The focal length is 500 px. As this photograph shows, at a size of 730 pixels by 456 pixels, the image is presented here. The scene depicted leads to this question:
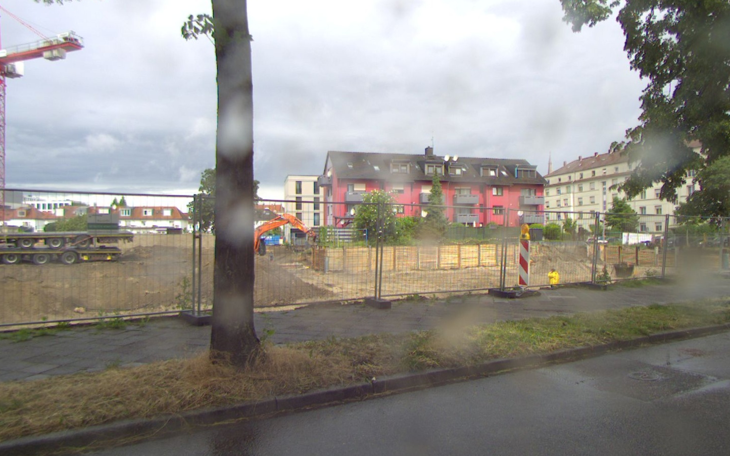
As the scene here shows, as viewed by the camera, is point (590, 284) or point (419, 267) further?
point (419, 267)

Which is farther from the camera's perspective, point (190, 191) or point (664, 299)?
point (664, 299)

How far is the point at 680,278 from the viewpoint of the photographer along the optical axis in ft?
48.6

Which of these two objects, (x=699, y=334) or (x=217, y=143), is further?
(x=699, y=334)

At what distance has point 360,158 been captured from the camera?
73727 millimetres

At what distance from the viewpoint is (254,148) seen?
4.83m

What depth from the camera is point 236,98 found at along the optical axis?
482 centimetres

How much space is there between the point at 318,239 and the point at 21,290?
34.2 meters

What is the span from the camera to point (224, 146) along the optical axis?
4800 mm

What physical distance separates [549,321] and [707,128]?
656 centimetres

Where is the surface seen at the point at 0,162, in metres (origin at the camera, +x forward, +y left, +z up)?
(75.85, 56.48, 9.77)

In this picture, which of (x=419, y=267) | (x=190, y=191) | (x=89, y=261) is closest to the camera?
(x=190, y=191)

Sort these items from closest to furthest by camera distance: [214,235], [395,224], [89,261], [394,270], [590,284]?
1. [214,235]
2. [590,284]
3. [89,261]
4. [394,270]
5. [395,224]

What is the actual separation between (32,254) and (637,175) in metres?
30.2

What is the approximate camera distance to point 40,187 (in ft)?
22.2

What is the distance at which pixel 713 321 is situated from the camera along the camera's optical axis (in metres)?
8.86

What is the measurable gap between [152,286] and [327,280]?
12497 millimetres

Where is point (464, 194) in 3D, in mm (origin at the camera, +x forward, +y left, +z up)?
(74370, -14753, 4828)

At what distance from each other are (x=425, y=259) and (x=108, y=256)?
107 ft

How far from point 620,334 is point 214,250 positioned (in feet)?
19.6

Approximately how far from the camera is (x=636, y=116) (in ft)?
47.8

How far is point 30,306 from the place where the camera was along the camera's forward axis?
2496 cm

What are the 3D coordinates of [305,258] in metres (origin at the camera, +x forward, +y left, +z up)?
(56.39, 6.82, -3.33)
